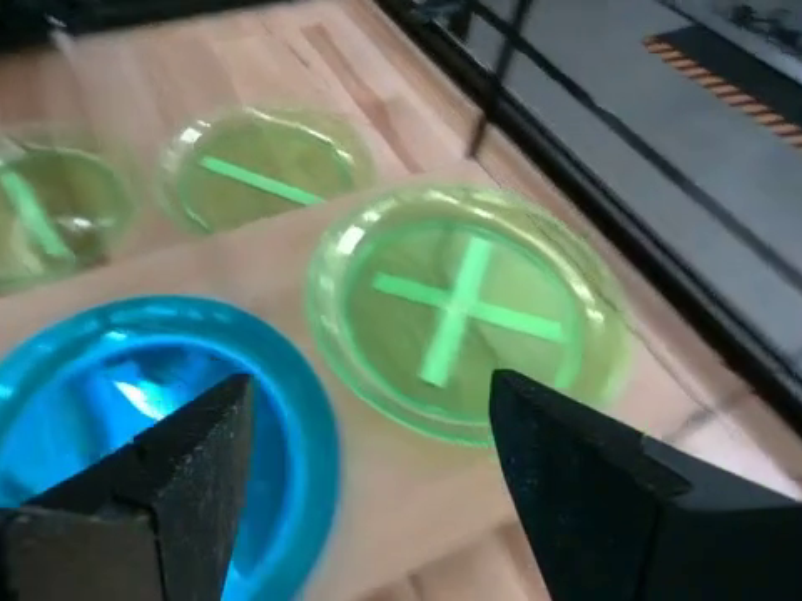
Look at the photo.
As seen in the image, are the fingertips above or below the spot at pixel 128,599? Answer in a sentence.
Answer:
In the image, the fingertips are above the spot at pixel 128,599.
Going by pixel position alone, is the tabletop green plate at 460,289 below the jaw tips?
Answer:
No.
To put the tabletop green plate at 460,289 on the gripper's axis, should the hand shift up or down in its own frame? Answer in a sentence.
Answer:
You'd move down.
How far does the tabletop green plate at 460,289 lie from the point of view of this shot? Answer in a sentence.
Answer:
The depth is 29.1 cm.
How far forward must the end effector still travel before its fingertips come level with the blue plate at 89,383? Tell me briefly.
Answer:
12.4 cm or so.
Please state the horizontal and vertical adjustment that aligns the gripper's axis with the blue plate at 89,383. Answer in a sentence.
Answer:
You'd move 11.9 cm left and 6.7 cm down.
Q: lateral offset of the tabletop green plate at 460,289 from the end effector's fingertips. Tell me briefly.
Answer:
Probably 6.1 cm right.
